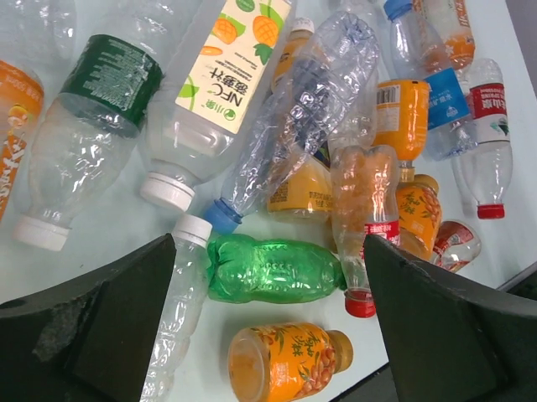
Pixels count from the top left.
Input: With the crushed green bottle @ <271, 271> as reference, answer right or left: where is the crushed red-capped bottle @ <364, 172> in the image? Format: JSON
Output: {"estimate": "right"}
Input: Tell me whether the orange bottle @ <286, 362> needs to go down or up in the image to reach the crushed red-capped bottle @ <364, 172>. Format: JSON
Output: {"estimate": "up"}
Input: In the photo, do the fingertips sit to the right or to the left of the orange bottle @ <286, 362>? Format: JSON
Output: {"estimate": "left"}
